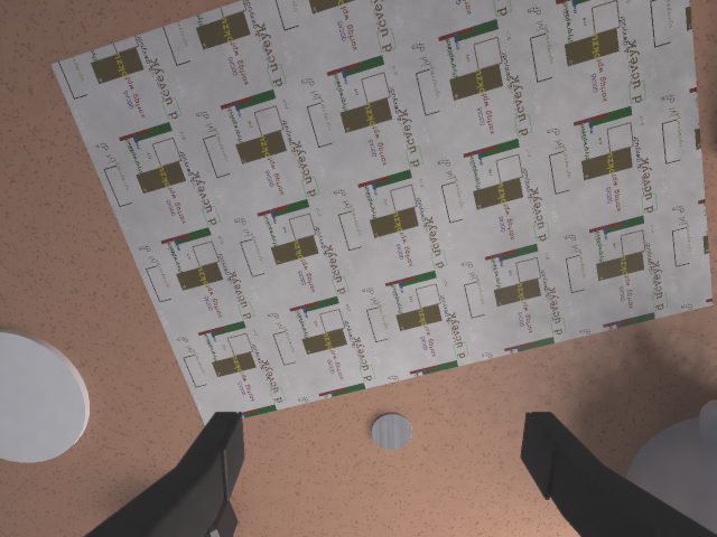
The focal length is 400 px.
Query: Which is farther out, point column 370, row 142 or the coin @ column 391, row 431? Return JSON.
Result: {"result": "coin @ column 391, row 431"}
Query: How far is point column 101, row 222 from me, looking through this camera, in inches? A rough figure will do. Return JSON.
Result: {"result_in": 8}
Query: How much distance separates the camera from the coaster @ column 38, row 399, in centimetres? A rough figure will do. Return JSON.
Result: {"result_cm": 23}
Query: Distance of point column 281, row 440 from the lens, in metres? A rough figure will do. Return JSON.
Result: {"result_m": 0.24}
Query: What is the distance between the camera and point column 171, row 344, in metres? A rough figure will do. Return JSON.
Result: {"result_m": 0.23}
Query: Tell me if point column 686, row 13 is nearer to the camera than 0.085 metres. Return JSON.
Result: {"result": false}
